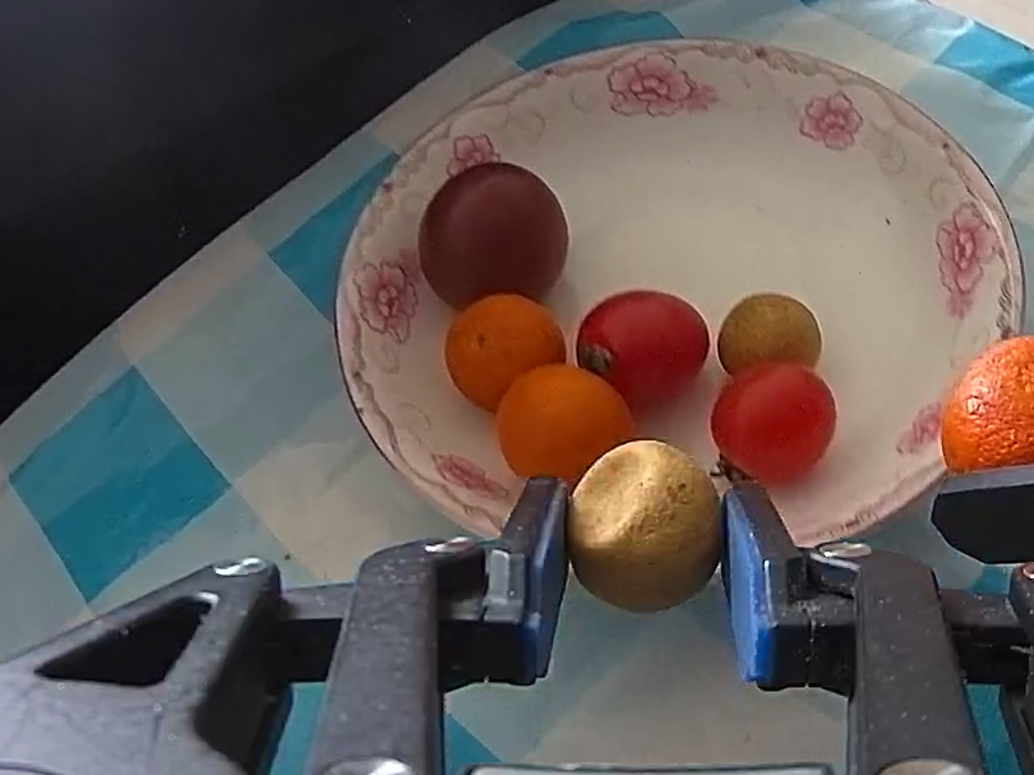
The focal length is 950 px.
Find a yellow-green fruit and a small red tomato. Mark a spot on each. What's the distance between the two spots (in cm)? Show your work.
Yellow-green fruit: at (646, 508), depth ≈ 14.0 cm
Small red tomato: at (646, 341), depth ≈ 23.2 cm
Difference in the image plane ≈ 1.9 cm
Depth difference = 23.2 − 14.0 = 9.2 cm
Straight-line distance = √(difference in the image plane² + depth difference²) = √(1.9² + 9.2²) = 9.4 cm
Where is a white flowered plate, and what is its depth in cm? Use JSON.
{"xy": [710, 174], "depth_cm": 29.6}
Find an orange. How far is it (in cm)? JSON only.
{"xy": [1029, 398], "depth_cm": 15.3}
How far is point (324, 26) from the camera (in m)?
0.299
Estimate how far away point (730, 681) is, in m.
0.205
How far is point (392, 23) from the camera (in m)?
0.317
